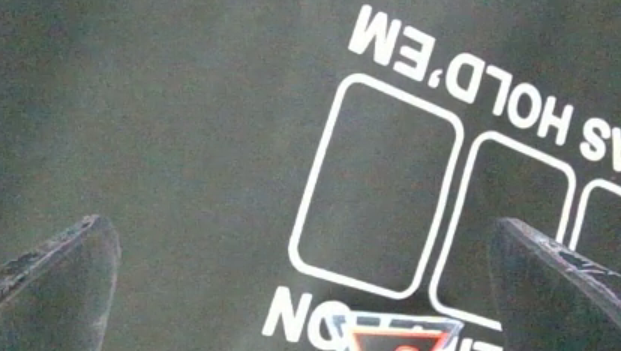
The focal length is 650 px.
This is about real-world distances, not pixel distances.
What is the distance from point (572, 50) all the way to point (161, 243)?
0.24 m

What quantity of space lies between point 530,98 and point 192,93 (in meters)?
0.18

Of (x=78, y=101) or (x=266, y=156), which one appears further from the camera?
(x=266, y=156)

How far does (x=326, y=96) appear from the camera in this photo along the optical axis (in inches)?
11.52

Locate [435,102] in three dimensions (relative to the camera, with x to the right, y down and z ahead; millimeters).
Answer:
(61, -36, 315)

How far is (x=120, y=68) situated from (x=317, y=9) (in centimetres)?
9.1

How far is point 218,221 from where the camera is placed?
27.6 cm

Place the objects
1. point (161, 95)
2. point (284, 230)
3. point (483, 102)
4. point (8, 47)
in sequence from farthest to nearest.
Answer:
point (483, 102) > point (284, 230) > point (161, 95) > point (8, 47)

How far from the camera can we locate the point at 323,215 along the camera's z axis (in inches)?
11.58

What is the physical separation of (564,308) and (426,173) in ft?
0.69

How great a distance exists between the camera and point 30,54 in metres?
0.24

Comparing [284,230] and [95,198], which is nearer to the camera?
[95,198]

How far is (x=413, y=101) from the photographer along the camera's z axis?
31.0 cm

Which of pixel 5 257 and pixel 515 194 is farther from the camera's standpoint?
pixel 515 194

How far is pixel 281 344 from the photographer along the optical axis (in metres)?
0.29

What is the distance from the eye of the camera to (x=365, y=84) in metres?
0.30

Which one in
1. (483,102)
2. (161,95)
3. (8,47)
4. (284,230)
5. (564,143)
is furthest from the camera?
(564,143)

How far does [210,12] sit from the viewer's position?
0.27 meters

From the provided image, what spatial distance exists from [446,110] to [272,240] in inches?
4.27

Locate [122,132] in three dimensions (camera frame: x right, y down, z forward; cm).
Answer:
(-7.6, -1.7, 25.9)

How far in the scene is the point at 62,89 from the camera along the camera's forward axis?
0.820 ft

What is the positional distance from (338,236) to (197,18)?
0.12 metres

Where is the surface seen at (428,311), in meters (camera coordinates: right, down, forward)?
(0.058, 0.066, 0.318)
